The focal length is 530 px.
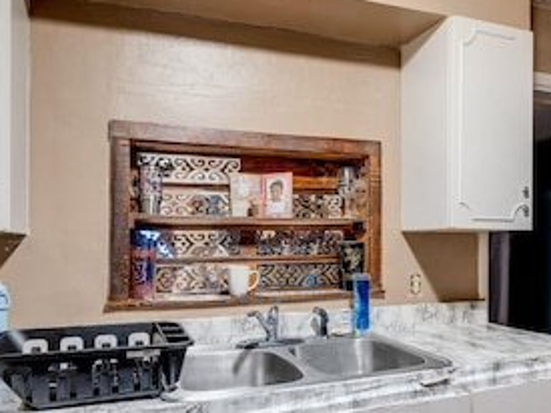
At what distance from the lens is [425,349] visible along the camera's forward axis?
168 centimetres

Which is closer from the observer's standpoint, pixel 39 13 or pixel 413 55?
pixel 39 13

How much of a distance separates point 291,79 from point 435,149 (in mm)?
604

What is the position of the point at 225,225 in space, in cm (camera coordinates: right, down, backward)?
(-18, 8, -197)

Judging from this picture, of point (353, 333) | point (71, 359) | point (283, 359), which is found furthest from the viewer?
point (353, 333)

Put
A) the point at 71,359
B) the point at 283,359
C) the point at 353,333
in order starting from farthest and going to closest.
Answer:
the point at 353,333, the point at 283,359, the point at 71,359

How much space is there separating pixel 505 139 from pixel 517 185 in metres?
0.18

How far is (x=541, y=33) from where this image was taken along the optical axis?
101 inches

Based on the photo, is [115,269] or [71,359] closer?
[71,359]

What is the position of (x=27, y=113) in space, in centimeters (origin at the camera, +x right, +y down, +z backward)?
(-76, -28, -172)

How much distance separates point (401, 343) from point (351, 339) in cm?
19

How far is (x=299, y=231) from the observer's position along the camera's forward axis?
6.83ft

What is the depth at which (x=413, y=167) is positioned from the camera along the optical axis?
2090 millimetres

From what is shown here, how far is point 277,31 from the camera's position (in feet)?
6.77

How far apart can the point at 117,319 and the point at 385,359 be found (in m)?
0.92

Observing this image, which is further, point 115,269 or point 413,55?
point 413,55

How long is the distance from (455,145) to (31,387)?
60.4 inches

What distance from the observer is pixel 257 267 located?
198 cm

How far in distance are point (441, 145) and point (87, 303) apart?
4.43ft

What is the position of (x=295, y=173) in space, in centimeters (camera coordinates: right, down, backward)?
(9, -12, -210)

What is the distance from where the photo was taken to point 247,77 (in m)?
2.00

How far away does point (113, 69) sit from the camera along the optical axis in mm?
1843

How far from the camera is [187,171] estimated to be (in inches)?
77.1
